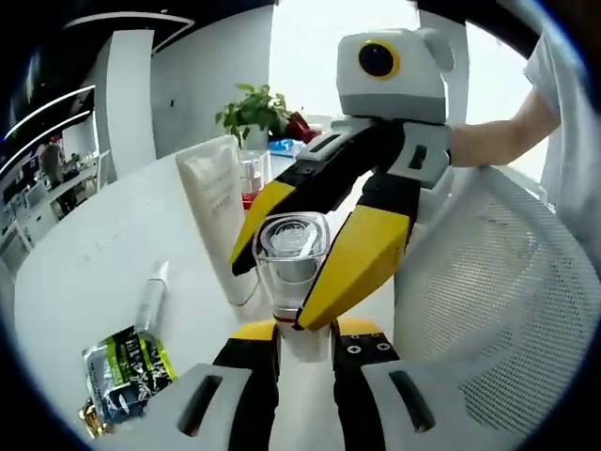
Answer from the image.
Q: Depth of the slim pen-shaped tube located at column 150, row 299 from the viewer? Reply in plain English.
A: From the look of it, the slim pen-shaped tube located at column 150, row 299 is 17.7 centimeters from the camera.
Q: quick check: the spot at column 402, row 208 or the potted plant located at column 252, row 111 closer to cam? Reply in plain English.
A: Between the spot at column 402, row 208 and the potted plant located at column 252, row 111, the one more in the foreground is the spot at column 402, row 208.
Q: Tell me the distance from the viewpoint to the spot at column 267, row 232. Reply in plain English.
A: The camera sees the spot at column 267, row 232 at a depth of 8.2 centimeters.
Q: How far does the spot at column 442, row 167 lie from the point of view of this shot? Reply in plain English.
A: The camera sees the spot at column 442, row 167 at a depth of 7.4 centimeters.
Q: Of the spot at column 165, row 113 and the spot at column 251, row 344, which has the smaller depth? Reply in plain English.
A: Between the spot at column 165, row 113 and the spot at column 251, row 344, the lens is nearest to the spot at column 251, row 344.
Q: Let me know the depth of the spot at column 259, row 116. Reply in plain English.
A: The estimated depth of the spot at column 259, row 116 from the camera is 78.9 centimeters.
